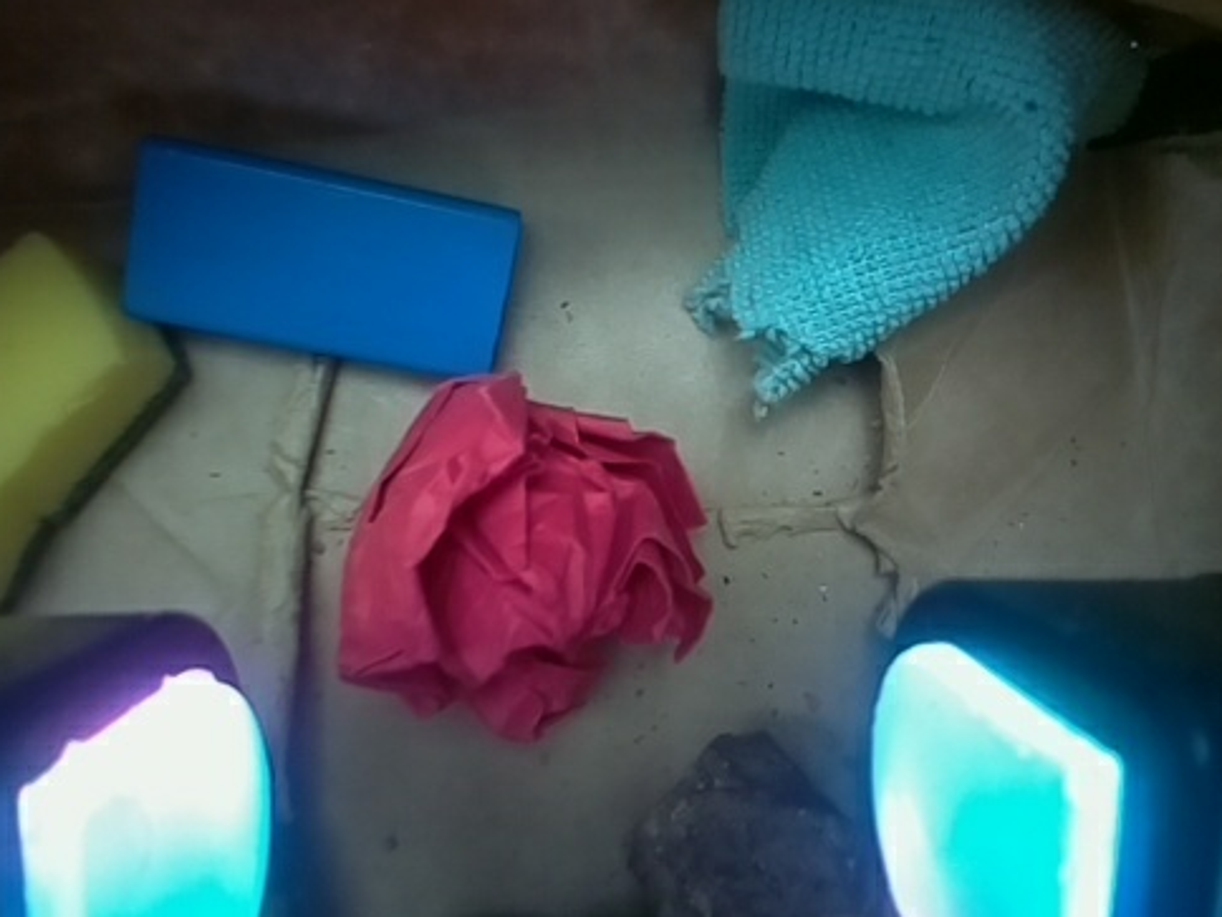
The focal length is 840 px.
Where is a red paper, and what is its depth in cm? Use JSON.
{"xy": [521, 551], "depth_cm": 10.2}
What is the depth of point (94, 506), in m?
0.15
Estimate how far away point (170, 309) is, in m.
0.13
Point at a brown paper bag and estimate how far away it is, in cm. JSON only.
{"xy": [1076, 362], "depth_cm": 14.5}
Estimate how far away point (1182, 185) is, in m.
0.14
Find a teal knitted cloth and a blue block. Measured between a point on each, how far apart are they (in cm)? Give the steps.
Teal knitted cloth: at (902, 135), depth ~ 12.6 cm
Blue block: at (324, 258), depth ~ 13.2 cm
Gap across the image ~ 9.2 cm
Depth gap = 13.2 - 12.6 = 0.6 cm
Total distance = sqrt(gap across the image**2 + depth gap**2) = sqrt(9.2**2 + 0.6**2) = 9.2 cm
